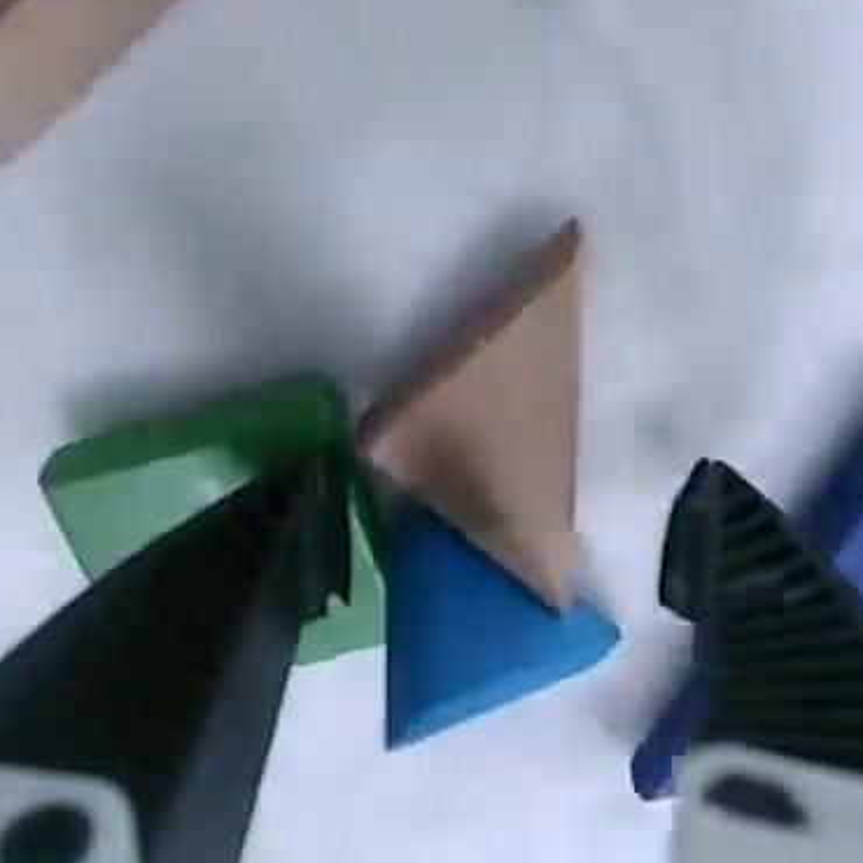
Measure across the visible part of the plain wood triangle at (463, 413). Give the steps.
Real size: about 2.4 cm
Endpoints: (365, 413), (577, 415)
Size in pixels = sqrt((577 - 365)^2 + (415 - 413)^2) = 212 px
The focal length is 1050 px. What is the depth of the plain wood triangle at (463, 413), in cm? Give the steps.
Depth = focal length * real size / size in pixels = 1050 * 2.4 / 212 = 11.9 cm
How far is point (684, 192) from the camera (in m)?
0.11
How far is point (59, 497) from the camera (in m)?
0.12
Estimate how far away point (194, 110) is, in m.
0.11
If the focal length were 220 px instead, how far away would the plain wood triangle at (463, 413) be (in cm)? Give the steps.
Depth = focal length * real size / size in pixels = 220 * 2.4 / 212 = 2.5 cm
